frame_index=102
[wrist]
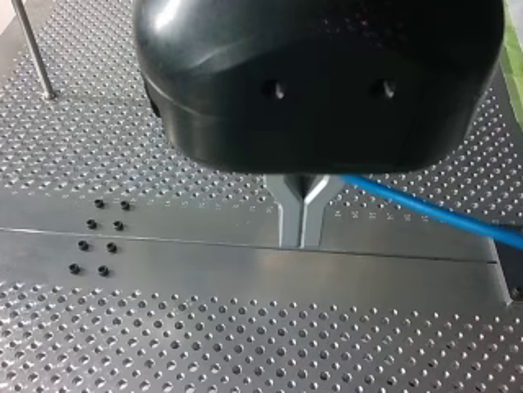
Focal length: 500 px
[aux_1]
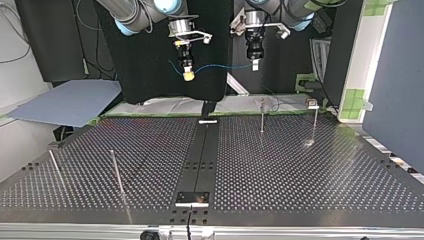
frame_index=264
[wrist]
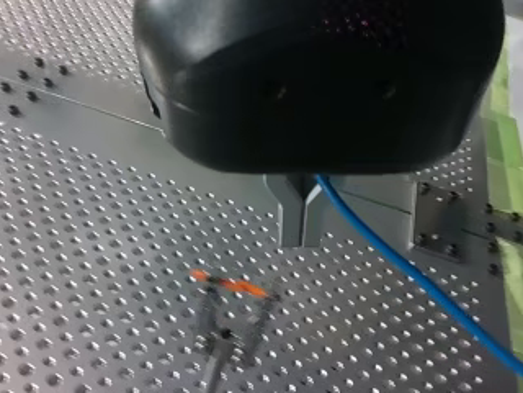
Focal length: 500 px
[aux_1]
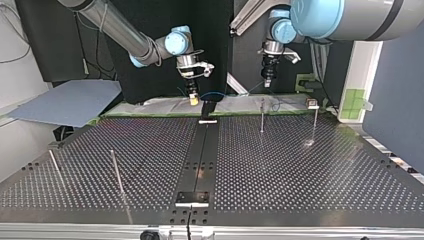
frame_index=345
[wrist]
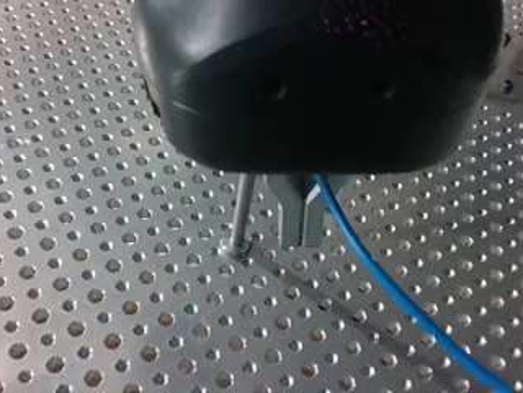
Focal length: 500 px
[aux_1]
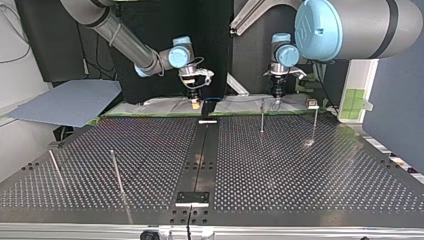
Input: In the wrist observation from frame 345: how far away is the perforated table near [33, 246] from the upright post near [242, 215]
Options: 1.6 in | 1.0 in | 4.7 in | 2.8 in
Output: 4.7 in
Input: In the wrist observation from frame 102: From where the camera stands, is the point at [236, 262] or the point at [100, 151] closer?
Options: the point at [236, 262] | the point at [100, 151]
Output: the point at [236, 262]
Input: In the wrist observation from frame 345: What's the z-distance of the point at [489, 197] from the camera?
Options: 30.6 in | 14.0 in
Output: 14.0 in
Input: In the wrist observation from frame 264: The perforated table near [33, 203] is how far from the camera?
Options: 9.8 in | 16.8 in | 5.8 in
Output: 16.8 in
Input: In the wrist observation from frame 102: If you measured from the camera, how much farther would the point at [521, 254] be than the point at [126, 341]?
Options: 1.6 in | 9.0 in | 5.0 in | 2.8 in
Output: 2.8 in
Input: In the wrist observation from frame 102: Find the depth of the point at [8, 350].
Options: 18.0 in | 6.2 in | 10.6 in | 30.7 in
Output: 18.0 in
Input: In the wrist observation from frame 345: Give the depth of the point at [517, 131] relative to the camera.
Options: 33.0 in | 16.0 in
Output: 16.0 in
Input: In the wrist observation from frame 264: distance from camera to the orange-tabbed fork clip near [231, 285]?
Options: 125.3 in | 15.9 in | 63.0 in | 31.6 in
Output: 15.9 in
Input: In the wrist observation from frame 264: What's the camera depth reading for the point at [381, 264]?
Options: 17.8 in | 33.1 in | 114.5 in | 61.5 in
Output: 17.8 in
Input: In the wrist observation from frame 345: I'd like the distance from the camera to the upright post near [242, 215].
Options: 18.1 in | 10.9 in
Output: 10.9 in
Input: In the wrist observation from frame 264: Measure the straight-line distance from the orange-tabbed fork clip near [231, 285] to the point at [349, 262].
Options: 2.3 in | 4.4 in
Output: 4.4 in
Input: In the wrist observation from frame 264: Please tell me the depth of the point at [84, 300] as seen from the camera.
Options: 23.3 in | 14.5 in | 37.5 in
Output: 14.5 in
